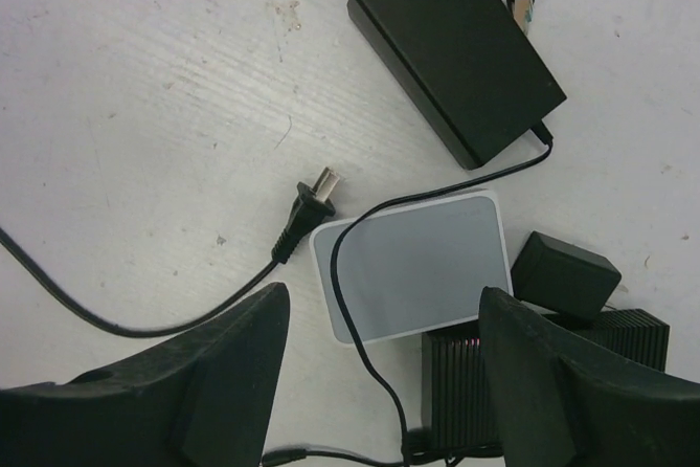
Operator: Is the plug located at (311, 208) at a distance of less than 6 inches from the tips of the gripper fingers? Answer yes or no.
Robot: Yes.
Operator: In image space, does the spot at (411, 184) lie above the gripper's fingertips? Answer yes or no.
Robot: Yes.
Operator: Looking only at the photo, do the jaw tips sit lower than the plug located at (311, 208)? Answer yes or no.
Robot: Yes.
